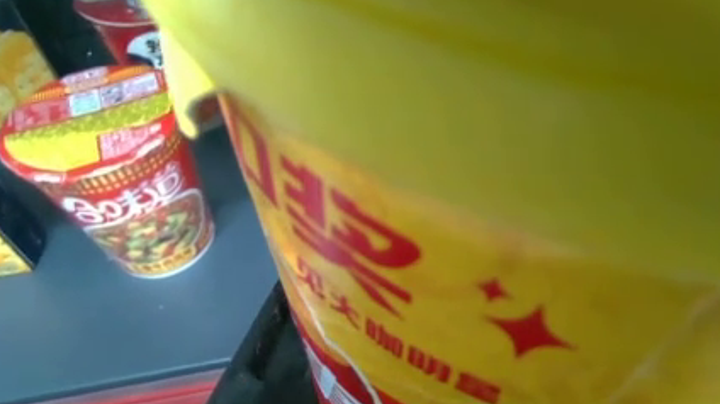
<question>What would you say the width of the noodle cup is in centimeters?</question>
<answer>Roughly 6.9 cm.</answer>
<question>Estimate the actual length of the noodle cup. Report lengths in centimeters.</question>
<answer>Roughly 12.1 cm at its longest.</answer>
